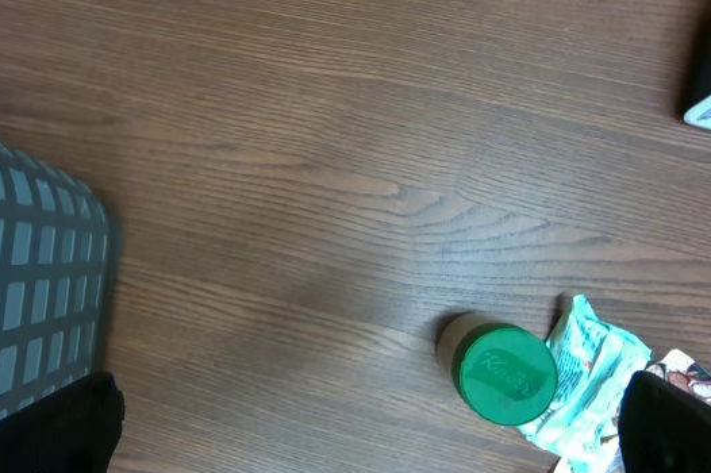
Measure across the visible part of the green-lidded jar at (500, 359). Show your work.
Real span ≈ 6.3 cm
Opposite edges: (475, 410), (517, 325)
Span in the image = √((517 - 475)² + (410 - 325)²) = 95 px
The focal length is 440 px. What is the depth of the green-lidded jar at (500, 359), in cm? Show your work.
Distance from the camera = focal length × real span / span in the image = 440 × 6.3 / 95 = 29.2 cm
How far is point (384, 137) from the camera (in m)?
0.385
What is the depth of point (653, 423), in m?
0.083
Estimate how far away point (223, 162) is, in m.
0.389
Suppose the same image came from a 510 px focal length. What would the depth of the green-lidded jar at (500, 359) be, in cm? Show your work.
Distance from the camera = focal length × real span / span in the image = 510 × 6.3 / 95 = 33.8 cm
